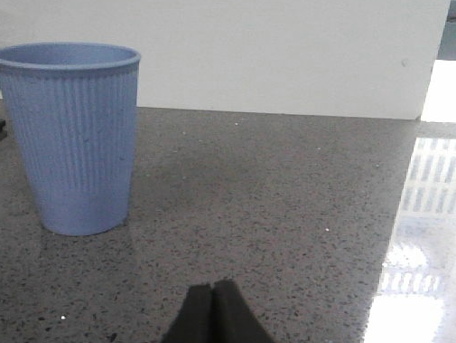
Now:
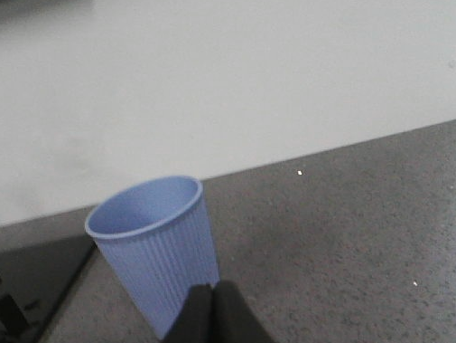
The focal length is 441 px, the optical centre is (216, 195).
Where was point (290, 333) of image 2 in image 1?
[192, 245]
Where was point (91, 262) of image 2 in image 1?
out of view
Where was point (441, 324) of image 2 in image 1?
[345, 265]
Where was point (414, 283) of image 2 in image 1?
[327, 229]
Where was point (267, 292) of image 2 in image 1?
[177, 208]
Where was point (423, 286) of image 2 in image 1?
[334, 233]
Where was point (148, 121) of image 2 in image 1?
[91, 23]
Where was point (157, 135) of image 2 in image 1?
[97, 41]
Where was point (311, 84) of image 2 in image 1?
[271, 39]
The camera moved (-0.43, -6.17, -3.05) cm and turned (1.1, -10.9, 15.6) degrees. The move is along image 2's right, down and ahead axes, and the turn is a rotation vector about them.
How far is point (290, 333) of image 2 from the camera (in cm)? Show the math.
Same point in image 1: (192, 245)
Lens distortion: small
Without the rotation = (192, 245) rotated by (-1.1, 10.9, -15.6) degrees = (291, 247)
Parallax in y = 247 - 333 = -86 px
Pixels from centre = 247 - 195 = 52 px
Depth = (focal length * move down - pixels from centre * move ahead) / parallax = (441 * (-6.17) - 52 * (-3.05)) / (-86) = (-2720.97 - (-158.6)) / (-86) = -2562.37 / (-86) = 29.8 cm
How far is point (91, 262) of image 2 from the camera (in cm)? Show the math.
Same point in image 1: out of view, so can't triangulate
Depth by eye ~ 48.1 cm
